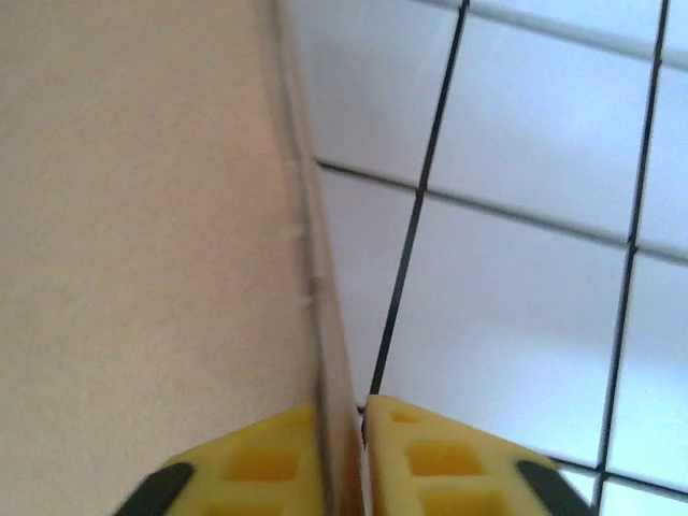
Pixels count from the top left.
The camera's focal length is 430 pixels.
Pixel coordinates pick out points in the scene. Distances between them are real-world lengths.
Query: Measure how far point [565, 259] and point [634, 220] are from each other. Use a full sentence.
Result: In the real scene, point [565, 259] and point [634, 220] are separated by 39 millimetres, point to point.
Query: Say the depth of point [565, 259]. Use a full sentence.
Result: The z-distance from the camera to point [565, 259] is 191 millimetres.
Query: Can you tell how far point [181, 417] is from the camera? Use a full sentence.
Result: The camera is separated from point [181, 417] by 170 millimetres.
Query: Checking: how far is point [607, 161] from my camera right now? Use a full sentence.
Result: Point [607, 161] appears at a camera distance of 200 millimetres.
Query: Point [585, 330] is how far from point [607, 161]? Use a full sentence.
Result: Measured in 3D, the distance from point [607, 161] to point [585, 330] is 81 millimetres.
